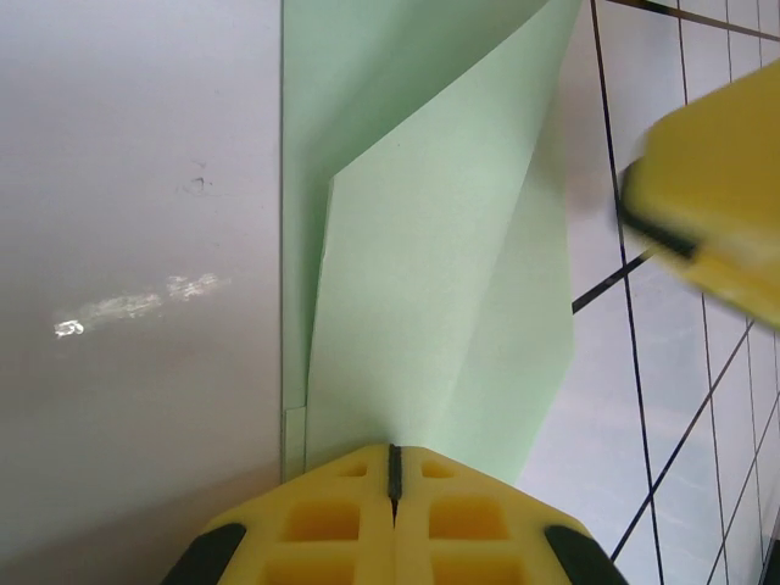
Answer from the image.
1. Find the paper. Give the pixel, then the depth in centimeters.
(427, 293), 10 centimetres
